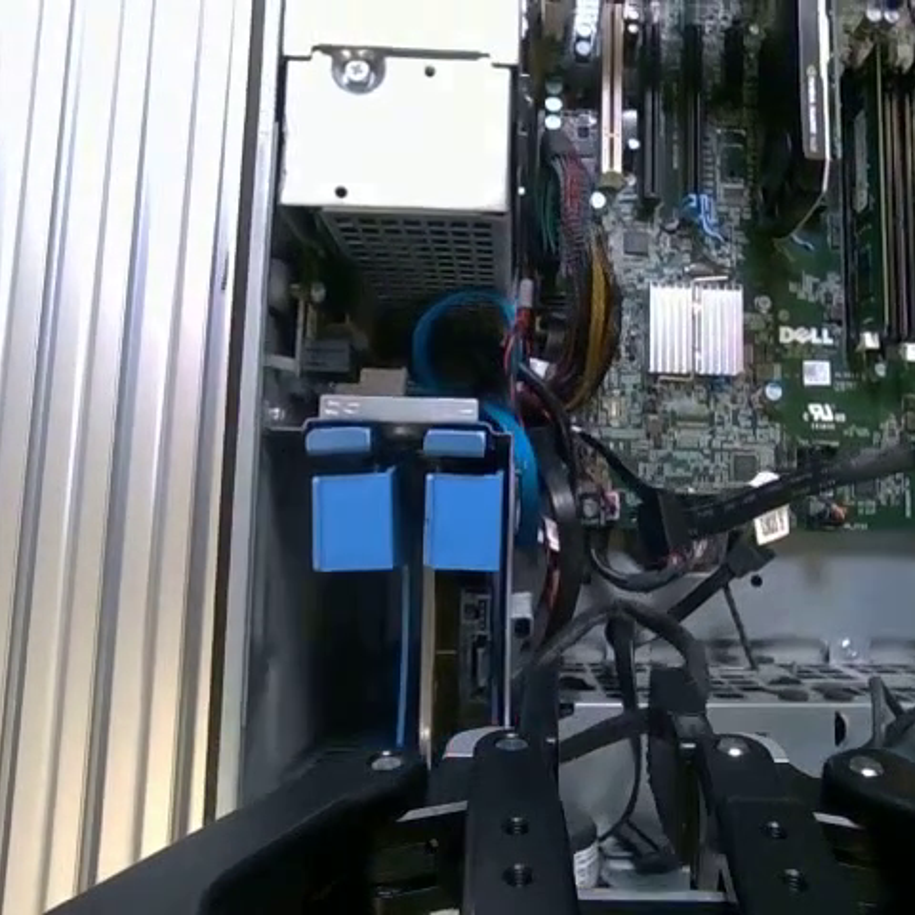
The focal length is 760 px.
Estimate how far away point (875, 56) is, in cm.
35.1
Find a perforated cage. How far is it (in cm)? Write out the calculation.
Pixel: (424, 256)
Edge pixels: (345, 257), (509, 259)
Span in the image = √((509 − 345)² + (259 − 257)²) = 164 px
Actual span ≈ 5.2 cm
Distance from the camera = focal length × actual span ÷ span in the image = 760 × 5.2 ÷ 164 = 24.1 cm
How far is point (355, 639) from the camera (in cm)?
33.0
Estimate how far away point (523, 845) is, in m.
0.090
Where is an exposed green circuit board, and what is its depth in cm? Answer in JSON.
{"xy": [805, 399], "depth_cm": 35.4}
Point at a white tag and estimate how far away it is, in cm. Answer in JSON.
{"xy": [771, 525], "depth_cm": 33.6}
